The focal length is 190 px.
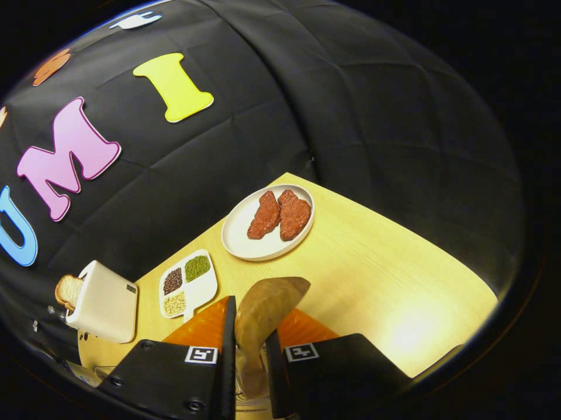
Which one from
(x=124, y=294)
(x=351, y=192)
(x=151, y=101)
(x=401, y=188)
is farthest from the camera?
(x=351, y=192)

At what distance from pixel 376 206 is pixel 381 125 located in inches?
15.89

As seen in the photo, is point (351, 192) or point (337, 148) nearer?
point (337, 148)

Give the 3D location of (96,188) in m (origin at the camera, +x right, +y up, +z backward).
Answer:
(-0.506, 0.075, -0.329)

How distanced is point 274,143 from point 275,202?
368 mm

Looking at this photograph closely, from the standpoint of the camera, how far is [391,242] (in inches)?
9.94

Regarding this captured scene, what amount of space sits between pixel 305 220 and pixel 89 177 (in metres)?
0.575

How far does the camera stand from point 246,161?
2.014 ft

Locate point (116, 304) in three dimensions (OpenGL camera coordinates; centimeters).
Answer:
(-35.9, -25.2, -24.8)

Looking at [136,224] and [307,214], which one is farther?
[136,224]

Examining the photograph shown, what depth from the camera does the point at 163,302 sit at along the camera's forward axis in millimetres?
291

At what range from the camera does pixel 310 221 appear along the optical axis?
313 mm

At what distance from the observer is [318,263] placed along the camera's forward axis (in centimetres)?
27.6

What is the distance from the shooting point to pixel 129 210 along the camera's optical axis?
413 millimetres

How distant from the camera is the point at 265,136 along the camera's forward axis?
62.6 cm

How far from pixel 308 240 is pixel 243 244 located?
12.7cm

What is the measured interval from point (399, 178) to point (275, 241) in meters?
0.617

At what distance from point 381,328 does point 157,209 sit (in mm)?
607

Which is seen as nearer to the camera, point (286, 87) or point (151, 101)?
point (151, 101)

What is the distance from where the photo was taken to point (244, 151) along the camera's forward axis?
59.9cm

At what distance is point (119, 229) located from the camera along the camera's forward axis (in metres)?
0.402

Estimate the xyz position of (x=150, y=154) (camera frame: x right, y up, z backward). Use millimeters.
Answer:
(-361, 186, -418)

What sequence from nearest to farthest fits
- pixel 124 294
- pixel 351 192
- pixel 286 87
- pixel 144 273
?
1. pixel 124 294
2. pixel 144 273
3. pixel 286 87
4. pixel 351 192
